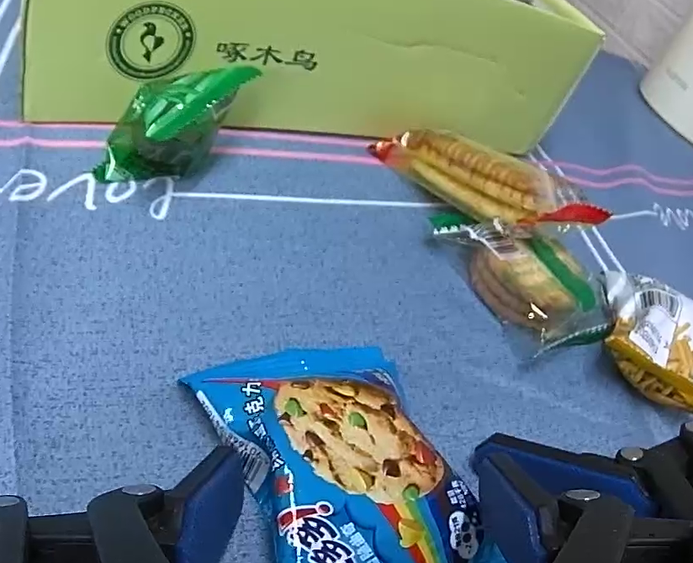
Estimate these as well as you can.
Prompt: Find the depth of the point at (405, 366). Answer in cm. Tell me briefly.
Response: Depth: 21.9 cm.

Prompt: How far does the camera sit from the point at (83, 347)? Answer in cm. Tell me briefly.
Response: That's 17.9 cm.

Prompt: The point at (612, 322) vs the point at (57, 253): how much deeper into the scene is the first? Answer in cm. Tell me briefly.
Response: It's 5.2 cm deeper.

Prompt: How distant is the point at (509, 187) from the point at (612, 322)? Answer in cm. Tell me briefly.
Response: Just about 7.3 cm.

Prompt: How far off is the point at (294, 229) from whoever took this picture? Answer in cm. Tell me briefly.
Response: Approximately 24.8 cm.

Prompt: How far off is the point at (523, 283) from whoever took this picture? Answer in cm. Tell me briefly.
Response: I'd estimate 24.4 cm.

